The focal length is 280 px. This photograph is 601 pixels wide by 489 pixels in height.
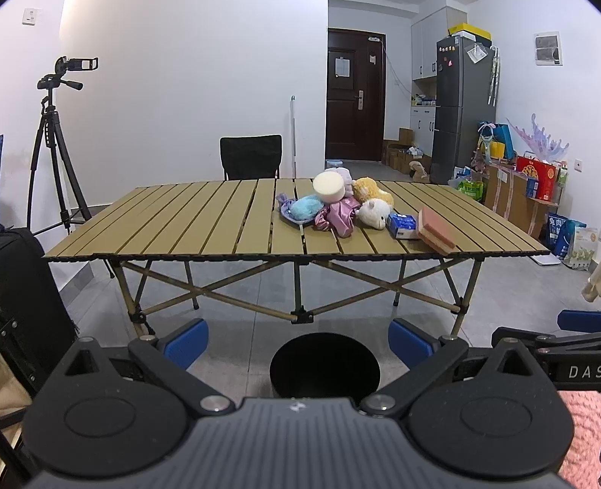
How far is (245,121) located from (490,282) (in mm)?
1910

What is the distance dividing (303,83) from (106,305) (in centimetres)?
187.5

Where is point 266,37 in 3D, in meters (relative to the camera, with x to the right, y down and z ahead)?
(-0.243, -1.509, 1.652)

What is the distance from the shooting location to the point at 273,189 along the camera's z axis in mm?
835

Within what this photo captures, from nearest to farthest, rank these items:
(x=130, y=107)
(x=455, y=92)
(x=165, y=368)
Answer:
(x=165, y=368) → (x=130, y=107) → (x=455, y=92)

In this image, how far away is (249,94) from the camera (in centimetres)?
183.8

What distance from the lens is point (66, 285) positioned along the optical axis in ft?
3.345

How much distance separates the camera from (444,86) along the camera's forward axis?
2532 millimetres

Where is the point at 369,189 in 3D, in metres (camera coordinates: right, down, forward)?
(0.150, -0.120, 0.596)

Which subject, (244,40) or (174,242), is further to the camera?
(244,40)

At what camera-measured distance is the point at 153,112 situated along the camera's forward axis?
1.821m

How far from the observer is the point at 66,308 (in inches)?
39.22

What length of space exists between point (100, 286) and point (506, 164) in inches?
125.42

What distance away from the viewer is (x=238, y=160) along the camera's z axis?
1.580 m

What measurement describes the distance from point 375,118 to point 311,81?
261.6 centimetres

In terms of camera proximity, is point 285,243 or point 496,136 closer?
point 285,243

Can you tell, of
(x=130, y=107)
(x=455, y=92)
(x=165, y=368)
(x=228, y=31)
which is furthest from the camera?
(x=455, y=92)

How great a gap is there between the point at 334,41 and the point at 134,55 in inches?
122.86

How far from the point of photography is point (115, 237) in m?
0.526

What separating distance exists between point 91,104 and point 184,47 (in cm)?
95.1

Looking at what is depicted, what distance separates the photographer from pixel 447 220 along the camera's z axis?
628 mm

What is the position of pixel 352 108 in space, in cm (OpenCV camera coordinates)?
(81.0, -210.9, 398.7)

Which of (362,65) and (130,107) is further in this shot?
(362,65)
